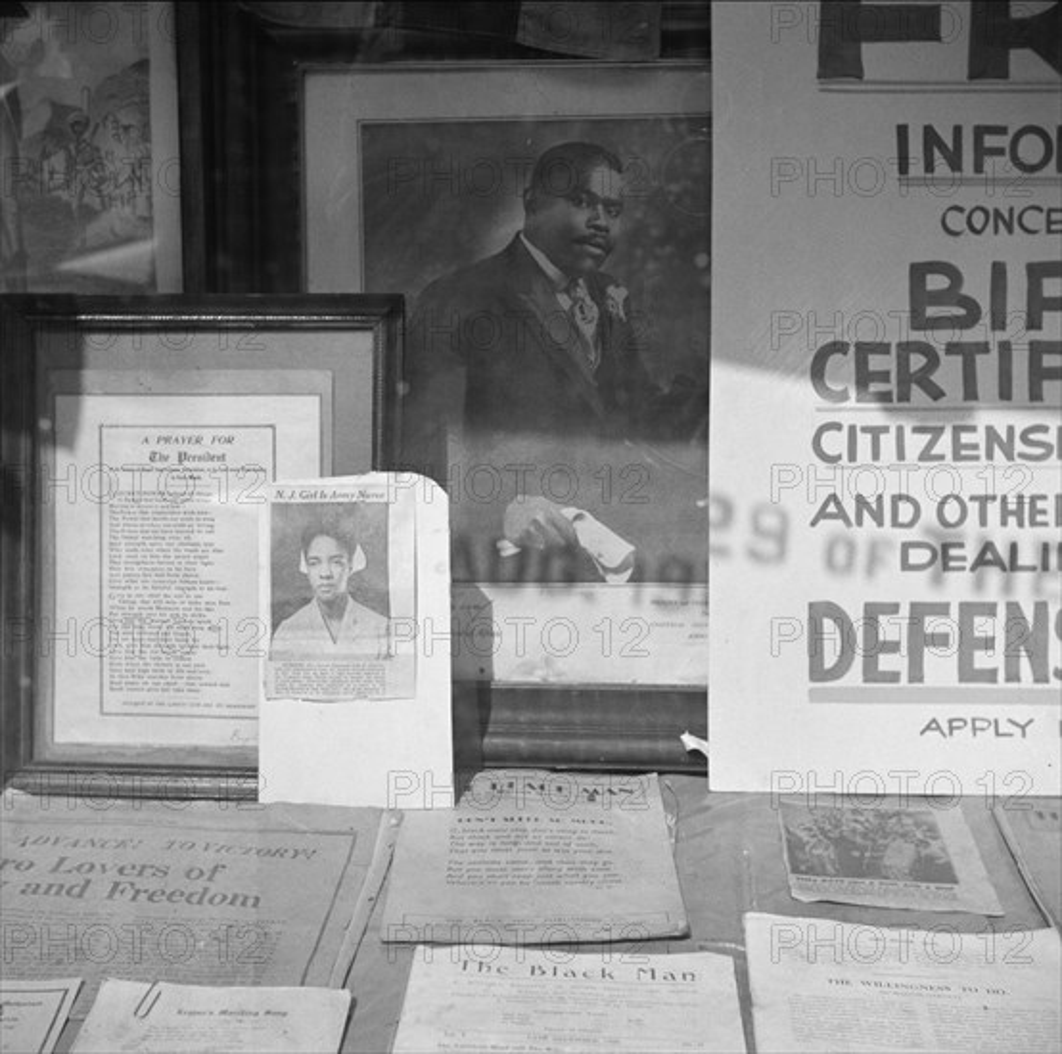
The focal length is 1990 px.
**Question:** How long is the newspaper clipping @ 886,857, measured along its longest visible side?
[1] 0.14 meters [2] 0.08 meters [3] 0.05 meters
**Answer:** [1] 0.14 meters

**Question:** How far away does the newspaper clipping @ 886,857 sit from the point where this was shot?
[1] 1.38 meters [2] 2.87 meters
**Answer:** [1] 1.38 meters

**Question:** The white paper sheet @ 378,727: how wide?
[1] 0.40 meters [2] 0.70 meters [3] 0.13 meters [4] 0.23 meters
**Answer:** [3] 0.13 meters

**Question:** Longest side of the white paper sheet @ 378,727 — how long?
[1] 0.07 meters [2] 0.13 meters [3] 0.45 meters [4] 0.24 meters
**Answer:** [4] 0.24 meters

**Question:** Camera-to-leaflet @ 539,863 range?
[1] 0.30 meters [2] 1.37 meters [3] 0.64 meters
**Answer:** [2] 1.37 meters

